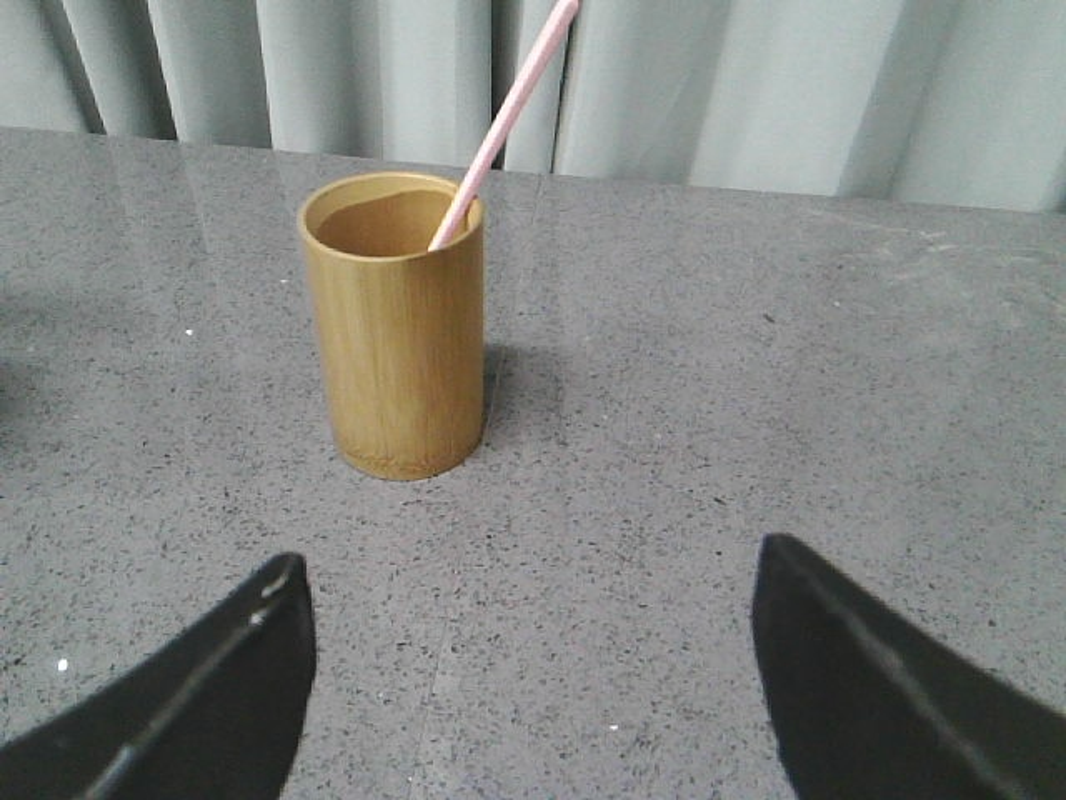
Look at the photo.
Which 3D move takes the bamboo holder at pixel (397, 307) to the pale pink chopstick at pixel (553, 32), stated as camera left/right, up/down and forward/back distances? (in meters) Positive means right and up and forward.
0.065, 0.112, -0.002
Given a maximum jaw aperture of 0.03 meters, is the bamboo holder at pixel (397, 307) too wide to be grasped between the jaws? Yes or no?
Yes
